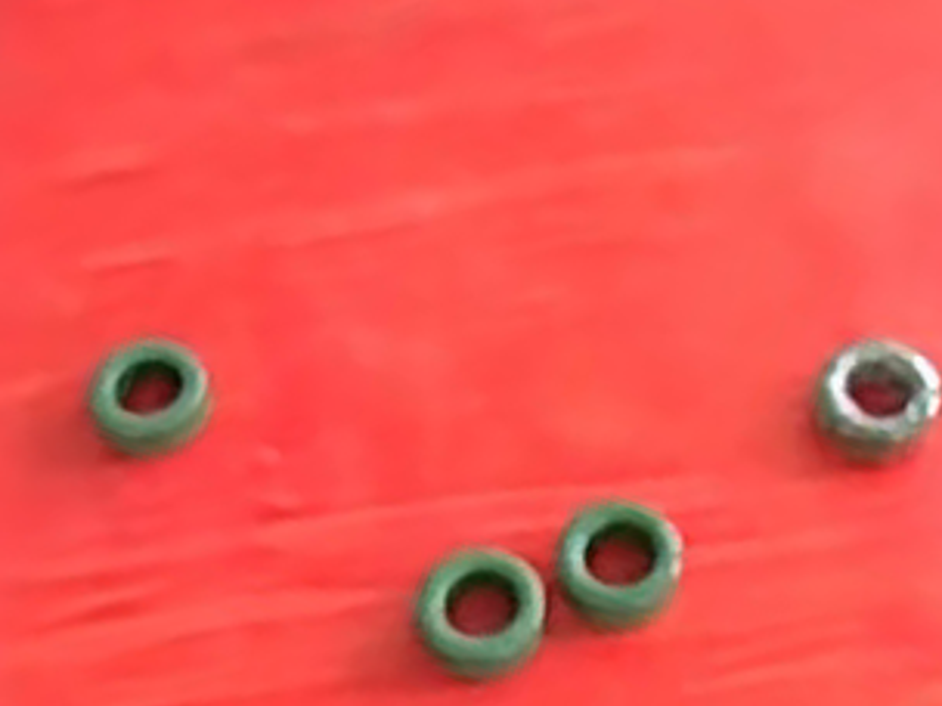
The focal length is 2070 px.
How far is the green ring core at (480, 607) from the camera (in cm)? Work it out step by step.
Opposite edges: (412, 615), (547, 615)
Actual size ~ 3.4 cm
Size in the image = 547 - 412 = 135 px
Depth = focal length * actual size / size in the image = 2070 * 3.4 / 135 = 52.1 cm
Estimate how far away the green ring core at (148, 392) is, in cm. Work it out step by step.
Opposite edges: (84, 399), (211, 399)
Actual size ~ 3.4 cm
Size in the image = 211 - 84 = 127 px
Depth = focal length * actual size / size in the image = 2070 * 3.4 / 127 = 55.4 cm
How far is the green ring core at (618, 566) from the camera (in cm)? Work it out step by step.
Opposite edges: (616, 501), (616, 632)
Actual size ~ 3.3 cm
Size in the image = 632 - 501 = 131 px
Depth = focal length * actual size / size in the image = 2070 * 3.3 / 131 = 52.1 cm
